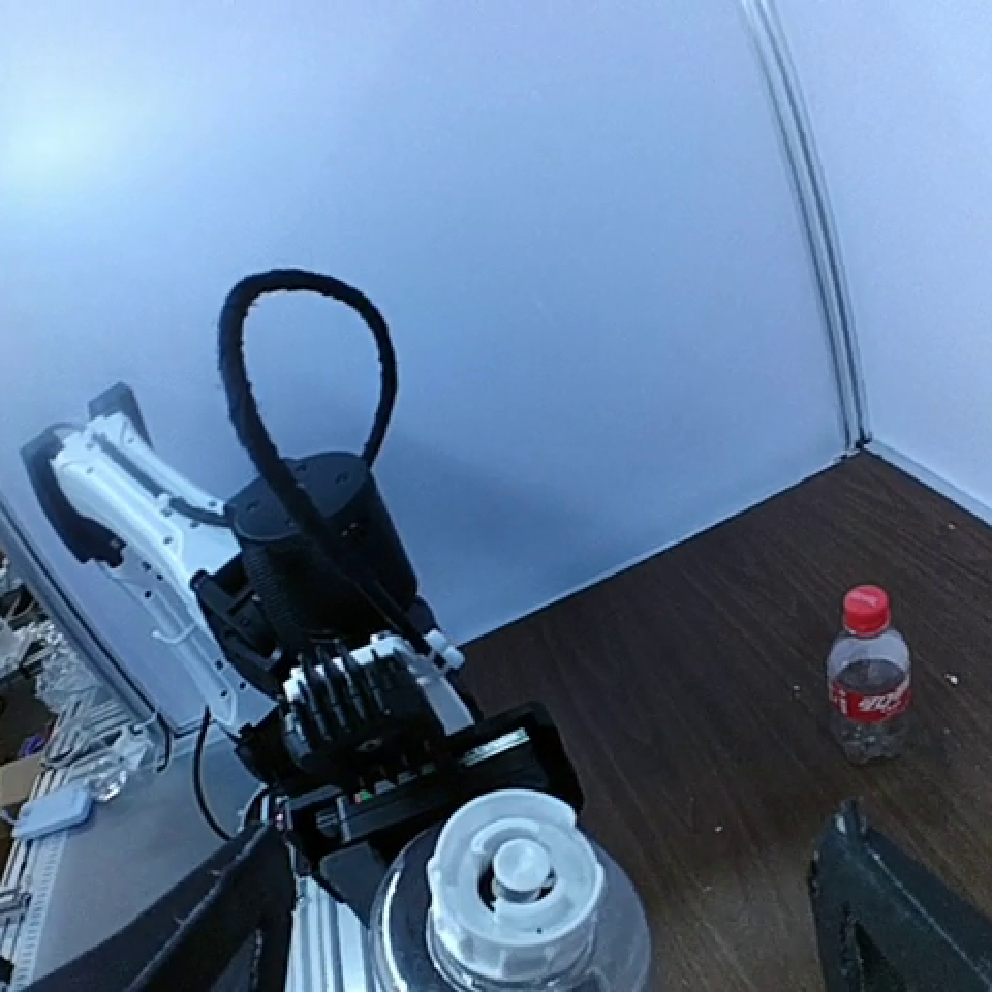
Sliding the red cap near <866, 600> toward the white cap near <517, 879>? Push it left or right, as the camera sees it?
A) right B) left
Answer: B
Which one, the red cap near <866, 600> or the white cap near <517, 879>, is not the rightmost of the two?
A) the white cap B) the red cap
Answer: A
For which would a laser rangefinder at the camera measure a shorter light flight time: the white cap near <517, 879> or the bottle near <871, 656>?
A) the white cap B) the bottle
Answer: A
